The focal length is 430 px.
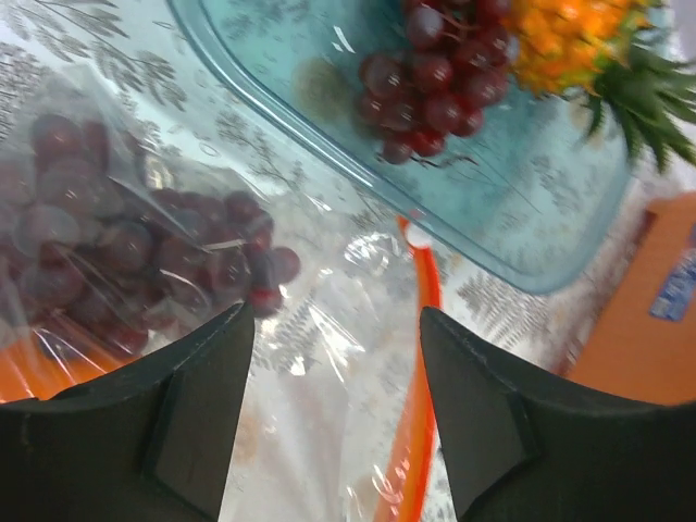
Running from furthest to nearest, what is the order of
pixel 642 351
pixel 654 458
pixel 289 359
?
1. pixel 642 351
2. pixel 289 359
3. pixel 654 458

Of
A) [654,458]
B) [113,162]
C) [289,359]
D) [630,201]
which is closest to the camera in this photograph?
[654,458]

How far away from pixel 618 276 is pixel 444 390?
0.507 metres

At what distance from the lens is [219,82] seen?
9.47 inches

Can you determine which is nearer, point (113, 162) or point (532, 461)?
point (532, 461)

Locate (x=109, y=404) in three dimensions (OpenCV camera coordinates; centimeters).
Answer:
(-3.5, 2.1, 6.4)

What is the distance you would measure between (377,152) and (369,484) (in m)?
0.276

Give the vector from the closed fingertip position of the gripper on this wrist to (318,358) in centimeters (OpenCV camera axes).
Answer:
(-1.4, 5.0, 16.3)

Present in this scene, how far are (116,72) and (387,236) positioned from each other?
0.657 ft

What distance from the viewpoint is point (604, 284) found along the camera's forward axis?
0.502m

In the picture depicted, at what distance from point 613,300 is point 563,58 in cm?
31.8

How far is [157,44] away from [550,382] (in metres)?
0.239

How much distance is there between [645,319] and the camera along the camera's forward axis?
1.420 feet

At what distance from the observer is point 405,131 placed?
0.248 m

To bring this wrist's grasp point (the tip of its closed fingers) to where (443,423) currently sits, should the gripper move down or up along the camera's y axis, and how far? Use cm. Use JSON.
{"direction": "down", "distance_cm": 2.6}

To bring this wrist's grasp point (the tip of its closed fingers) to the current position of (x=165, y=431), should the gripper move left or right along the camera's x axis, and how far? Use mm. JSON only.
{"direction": "left", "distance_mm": 30}

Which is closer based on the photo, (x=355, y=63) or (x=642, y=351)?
(x=355, y=63)

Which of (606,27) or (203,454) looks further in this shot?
(606,27)

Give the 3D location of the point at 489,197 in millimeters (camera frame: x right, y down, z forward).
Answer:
(131, -59, 372)

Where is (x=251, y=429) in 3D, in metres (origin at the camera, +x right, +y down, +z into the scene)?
(-0.061, 0.114, 0.295)

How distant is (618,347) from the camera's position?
437 millimetres

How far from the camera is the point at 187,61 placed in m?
0.231

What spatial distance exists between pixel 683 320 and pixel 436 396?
0.414 m

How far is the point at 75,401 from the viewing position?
0.215 ft

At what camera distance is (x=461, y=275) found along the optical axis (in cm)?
37.3

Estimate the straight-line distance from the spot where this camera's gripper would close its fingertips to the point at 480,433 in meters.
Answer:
0.071

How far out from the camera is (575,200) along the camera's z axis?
1.439ft
